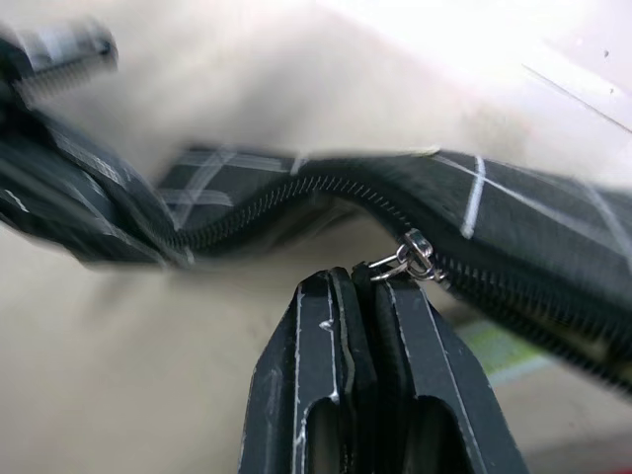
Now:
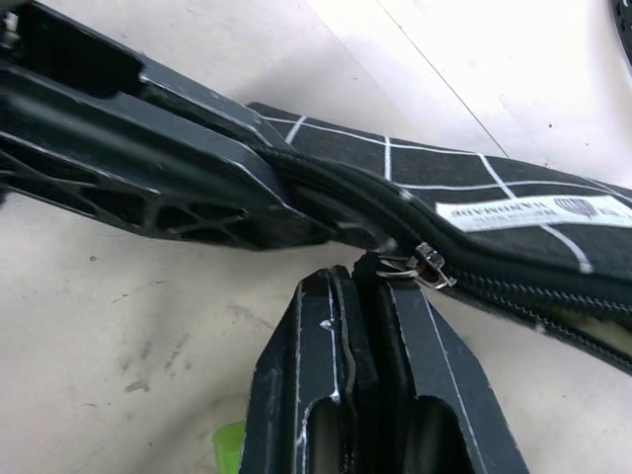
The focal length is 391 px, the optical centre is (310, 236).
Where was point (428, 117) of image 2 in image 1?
[474, 70]
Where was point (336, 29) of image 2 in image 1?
[372, 21]
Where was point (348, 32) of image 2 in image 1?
[383, 20]
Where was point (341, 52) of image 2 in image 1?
[381, 38]
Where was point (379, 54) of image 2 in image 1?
[416, 30]
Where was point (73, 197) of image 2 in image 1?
moved
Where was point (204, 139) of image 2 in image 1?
moved
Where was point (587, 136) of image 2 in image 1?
out of view
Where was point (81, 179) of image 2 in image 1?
moved
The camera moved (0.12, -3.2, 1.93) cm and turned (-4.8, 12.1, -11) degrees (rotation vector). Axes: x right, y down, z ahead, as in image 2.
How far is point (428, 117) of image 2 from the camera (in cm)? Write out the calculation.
Match in image 1: (474, 70)
Lens distortion: small
With the camera's turn undone = (474, 70) rotated by (4.8, -12.1, 11) degrees = (418, 69)
Parallax in y = 69 − 117 = -48 px
Pixels from centre = 69 − 236 = -167 px
Depth = (focal length × move down − pixels from centre × move ahead) ÷ parallax = (391 × (-3.2) − (-167) × 1.93) ÷ (-48) = (-1251.2 − (-322.31)) ÷ (-48) = -928.89 ÷ (-48) = 19.4 cm
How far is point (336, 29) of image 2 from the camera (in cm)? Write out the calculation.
Match in image 1: (372, 21)
Lens distortion: small
With the camera's turn undone = (372, 21) rotated by (4.8, -12.1, 11) degrees = (334, -10)
Parallax in y = -10 − 29 = -39 px
Pixels from centre = -10 − 236 = -246 px
Depth = (focal length × move down − pixels from centre × move ahead) ÷ parallax = (391 × (-3.2) − (-246) × 1.93) ÷ (-39) = (-1251.2 − (-474.78)) ÷ (-39) = -776.42 ÷ (-39) = 19.9 cm
